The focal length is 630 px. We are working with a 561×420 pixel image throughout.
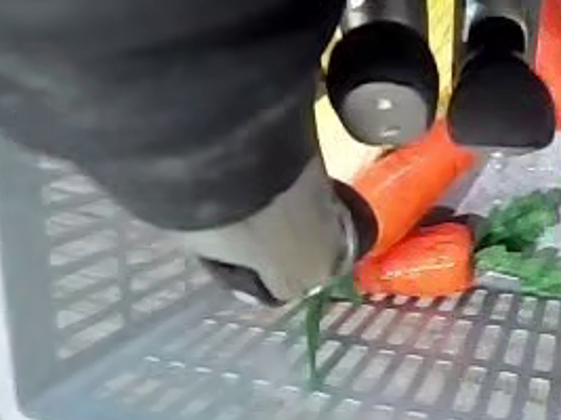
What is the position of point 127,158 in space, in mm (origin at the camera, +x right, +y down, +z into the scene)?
(-17, -6, 73)

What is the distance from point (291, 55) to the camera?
0.220 ft

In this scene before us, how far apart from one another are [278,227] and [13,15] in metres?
0.04

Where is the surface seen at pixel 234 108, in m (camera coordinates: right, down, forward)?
(-0.005, -0.011, 0.069)

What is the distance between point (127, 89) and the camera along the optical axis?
0.07 metres

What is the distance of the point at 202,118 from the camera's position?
6.8 cm

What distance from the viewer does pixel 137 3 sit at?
5.6 cm

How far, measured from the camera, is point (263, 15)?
0.06 meters

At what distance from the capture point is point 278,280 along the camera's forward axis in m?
0.11

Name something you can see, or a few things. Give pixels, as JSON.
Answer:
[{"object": "carrots", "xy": [412, 185]}]

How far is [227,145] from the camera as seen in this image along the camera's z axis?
72 millimetres

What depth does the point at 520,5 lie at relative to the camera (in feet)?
0.44
